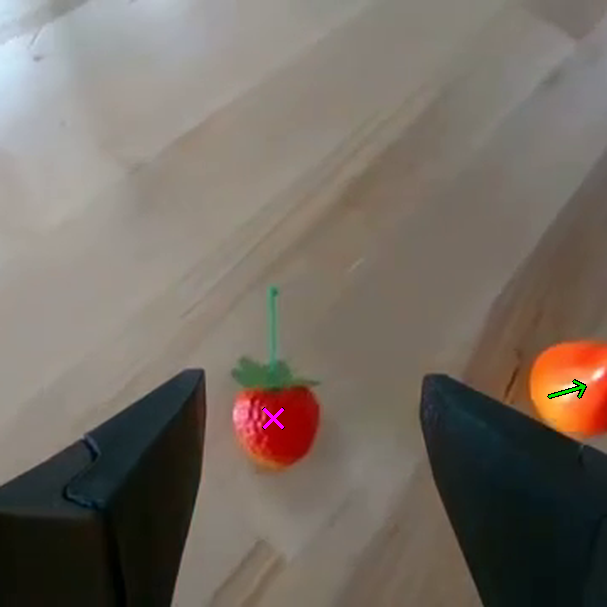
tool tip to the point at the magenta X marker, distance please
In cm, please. 5.1
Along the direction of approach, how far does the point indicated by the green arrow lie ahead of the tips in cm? 5.3
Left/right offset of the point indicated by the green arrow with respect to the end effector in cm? right by 8.9
